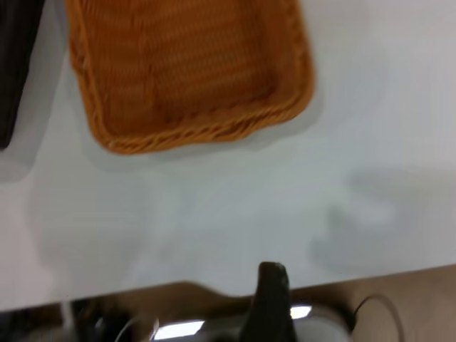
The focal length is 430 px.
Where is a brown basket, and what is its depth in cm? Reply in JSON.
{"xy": [186, 71], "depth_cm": 46.0}
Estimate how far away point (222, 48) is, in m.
0.452
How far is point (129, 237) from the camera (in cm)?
47.2
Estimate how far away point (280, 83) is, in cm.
41.5
